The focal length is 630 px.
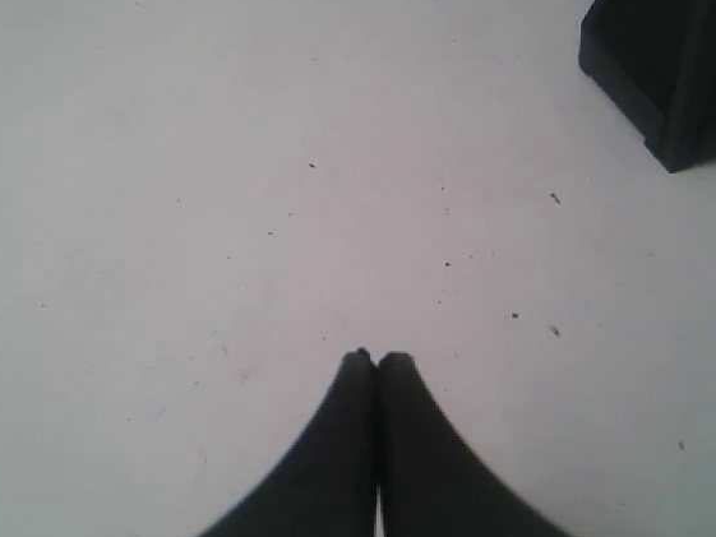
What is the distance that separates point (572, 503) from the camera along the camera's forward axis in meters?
0.224

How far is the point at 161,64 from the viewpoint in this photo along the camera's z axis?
0.459 metres

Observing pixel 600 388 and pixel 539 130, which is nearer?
pixel 600 388

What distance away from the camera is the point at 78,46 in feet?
1.600

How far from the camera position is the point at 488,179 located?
33.3cm

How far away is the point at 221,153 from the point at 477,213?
0.167 meters

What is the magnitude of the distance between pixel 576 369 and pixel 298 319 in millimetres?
124

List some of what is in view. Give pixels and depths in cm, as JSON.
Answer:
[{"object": "bare white table", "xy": [218, 183], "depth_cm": 37.0}]

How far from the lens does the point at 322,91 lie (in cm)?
41.0

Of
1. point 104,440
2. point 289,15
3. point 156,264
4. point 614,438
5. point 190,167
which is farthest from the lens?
point 289,15

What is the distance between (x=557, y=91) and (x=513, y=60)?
1.65 inches

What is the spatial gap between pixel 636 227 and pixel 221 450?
21.1cm

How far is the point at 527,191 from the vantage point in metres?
0.322

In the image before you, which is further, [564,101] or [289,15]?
[289,15]

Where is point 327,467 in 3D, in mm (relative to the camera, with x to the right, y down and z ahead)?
(-4, 24, 80)

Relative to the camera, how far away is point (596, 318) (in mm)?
268

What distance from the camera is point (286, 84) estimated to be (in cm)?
42.0

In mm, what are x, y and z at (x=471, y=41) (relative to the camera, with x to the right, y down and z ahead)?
(76, -153, 414)
